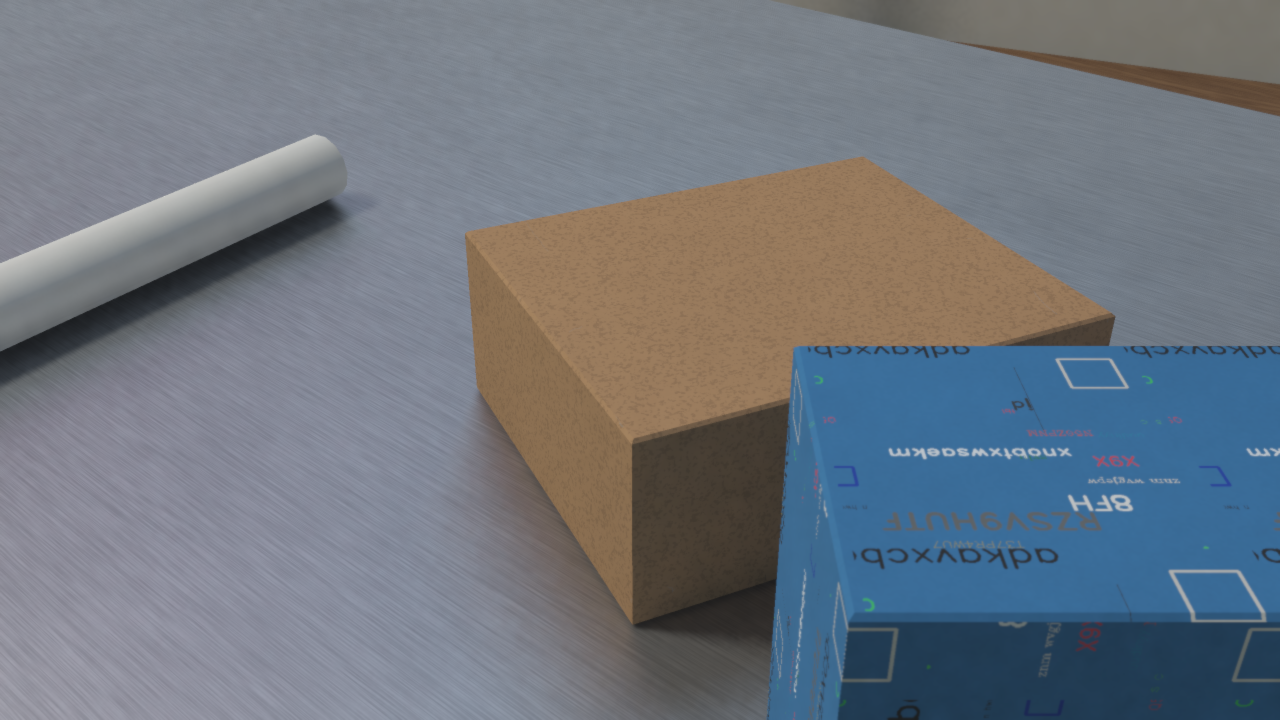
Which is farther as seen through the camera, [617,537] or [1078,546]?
[617,537]

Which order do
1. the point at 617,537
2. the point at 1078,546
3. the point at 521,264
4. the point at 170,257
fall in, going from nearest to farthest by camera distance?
the point at 1078,546
the point at 617,537
the point at 521,264
the point at 170,257

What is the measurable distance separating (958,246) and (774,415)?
3.80 inches

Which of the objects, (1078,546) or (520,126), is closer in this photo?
(1078,546)

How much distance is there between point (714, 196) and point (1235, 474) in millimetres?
212

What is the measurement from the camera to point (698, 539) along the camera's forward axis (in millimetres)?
292

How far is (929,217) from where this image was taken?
1.195ft

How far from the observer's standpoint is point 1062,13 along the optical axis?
3325 millimetres

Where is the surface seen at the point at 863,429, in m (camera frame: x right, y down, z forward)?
(0.034, 0.011, 0.195)

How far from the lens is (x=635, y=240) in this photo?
351 mm

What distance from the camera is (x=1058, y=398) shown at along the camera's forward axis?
203 mm

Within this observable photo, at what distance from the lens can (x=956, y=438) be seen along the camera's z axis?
0.19 m

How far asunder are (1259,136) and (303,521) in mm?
446

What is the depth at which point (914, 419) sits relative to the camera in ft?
0.65

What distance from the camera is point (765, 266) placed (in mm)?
338

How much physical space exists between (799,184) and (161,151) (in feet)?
0.98

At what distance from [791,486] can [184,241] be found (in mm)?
289

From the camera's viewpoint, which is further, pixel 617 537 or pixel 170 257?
pixel 170 257

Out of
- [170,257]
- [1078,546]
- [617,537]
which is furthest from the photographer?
[170,257]

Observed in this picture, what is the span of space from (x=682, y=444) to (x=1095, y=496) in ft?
0.36

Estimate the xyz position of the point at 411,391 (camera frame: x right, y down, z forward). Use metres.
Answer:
(-0.068, 0.009, 0.383)

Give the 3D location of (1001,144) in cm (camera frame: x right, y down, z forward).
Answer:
(15.6, -9.3, 55.1)

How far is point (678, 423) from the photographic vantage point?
0.28 m
